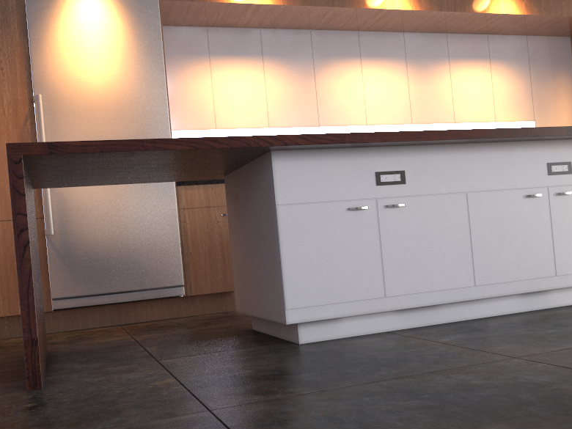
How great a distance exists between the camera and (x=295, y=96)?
5947 millimetres

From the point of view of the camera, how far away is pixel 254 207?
3.31m

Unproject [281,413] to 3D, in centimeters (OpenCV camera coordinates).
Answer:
(-1, 55, 179)

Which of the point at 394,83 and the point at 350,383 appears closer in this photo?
the point at 350,383

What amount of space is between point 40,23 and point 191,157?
2.43 metres

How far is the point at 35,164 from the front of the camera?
2788mm

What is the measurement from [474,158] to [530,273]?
69 cm

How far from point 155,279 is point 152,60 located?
5.39 feet

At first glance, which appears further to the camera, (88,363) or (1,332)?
(1,332)

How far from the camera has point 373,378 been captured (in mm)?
2143

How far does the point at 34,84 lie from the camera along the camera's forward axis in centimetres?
466

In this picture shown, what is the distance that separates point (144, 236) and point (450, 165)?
2.43 m

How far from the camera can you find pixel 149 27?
496 centimetres

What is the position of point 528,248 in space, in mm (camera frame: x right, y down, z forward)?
(1285, 183, 3439)

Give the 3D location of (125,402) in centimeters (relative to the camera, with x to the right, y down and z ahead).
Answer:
(-53, 62, 210)

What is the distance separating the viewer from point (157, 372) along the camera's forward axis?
261cm

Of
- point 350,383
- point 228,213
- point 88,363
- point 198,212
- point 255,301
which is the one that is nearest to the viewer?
point 350,383

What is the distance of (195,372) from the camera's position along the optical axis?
8.32 ft

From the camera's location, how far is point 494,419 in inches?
60.9

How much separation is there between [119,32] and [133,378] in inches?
123

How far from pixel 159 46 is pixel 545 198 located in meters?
3.02

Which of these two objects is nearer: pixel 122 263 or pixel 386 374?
pixel 386 374

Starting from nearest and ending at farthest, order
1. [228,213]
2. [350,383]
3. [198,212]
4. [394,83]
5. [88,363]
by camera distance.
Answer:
1. [350,383]
2. [88,363]
3. [228,213]
4. [198,212]
5. [394,83]
